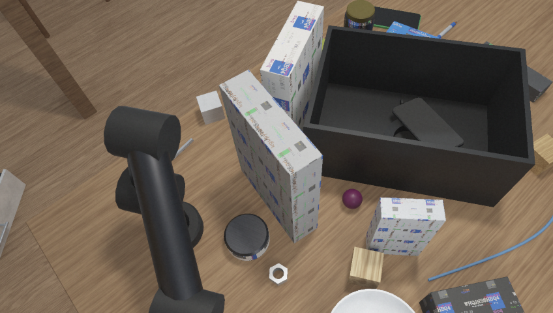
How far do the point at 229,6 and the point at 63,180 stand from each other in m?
1.215

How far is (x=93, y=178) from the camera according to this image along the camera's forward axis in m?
0.894

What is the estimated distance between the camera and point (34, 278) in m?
1.514

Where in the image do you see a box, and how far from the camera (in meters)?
[274,154], 0.574 meters

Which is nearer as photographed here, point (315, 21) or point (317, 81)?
point (315, 21)

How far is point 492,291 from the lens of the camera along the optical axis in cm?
65.5

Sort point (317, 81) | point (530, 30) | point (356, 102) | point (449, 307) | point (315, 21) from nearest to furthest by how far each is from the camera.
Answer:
point (449, 307) < point (315, 21) < point (317, 81) < point (356, 102) < point (530, 30)

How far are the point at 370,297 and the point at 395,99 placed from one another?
0.463 metres

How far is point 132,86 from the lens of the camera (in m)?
1.965

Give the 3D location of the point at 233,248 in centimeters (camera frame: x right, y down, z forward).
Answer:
(-7.9, 16.9, 76.0)

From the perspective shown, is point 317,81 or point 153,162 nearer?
point 153,162

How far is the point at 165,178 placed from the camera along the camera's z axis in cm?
58.3

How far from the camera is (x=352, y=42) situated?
2.840ft

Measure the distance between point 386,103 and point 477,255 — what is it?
37.7cm

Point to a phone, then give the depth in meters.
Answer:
(426, 123), 0.866 meters

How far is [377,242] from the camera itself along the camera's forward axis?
723 millimetres

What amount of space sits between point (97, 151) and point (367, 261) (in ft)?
4.699

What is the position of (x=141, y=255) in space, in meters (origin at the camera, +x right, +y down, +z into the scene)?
(-0.261, 0.193, 0.799)

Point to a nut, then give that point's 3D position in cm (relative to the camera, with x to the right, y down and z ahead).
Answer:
(277, 268), at (0.2, 20.6, 75.9)

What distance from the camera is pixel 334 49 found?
89.3 cm
